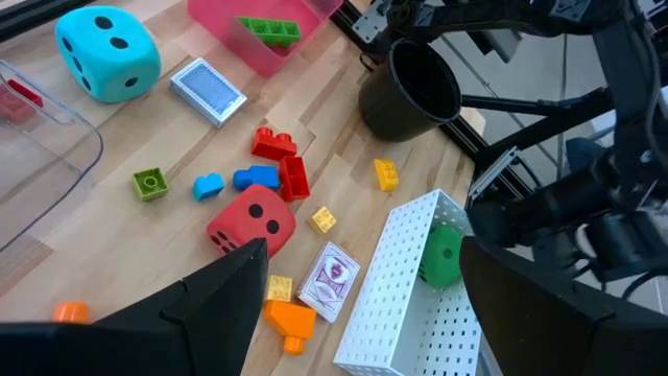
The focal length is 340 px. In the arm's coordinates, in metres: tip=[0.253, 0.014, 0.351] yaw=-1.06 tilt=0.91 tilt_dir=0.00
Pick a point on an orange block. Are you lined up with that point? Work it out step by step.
Orange block: pixel (290, 318)
Going straight down, the gripper lands at: (181, 313)
Offset right in the picture ≈ 0.127 m
Offset up in the picture ≈ -0.003 m
Picture right, in the arm's axes = (cos(yaw), sin(yaw)) = (cos(-1.06), sin(-1.06)) = (0.489, -0.872)
Picture up, in the arm's axes = (-sin(yaw), cos(yaw)) = (0.872, 0.489)
Move = offset right × picture right + offset up × picture up = 0.127 × (0.489, -0.872) + (-0.003) × (0.872, 0.489) = (0.059, -0.112) m
Goal = tip + move = (0.253, 0.014) + (0.059, -0.112) = (0.312, -0.098) m
Length of the move = √(0.059² + (-0.112)²) = 0.127 m
Lined up (within 0.02 m)? 0.127 ≥ 0.02, so no
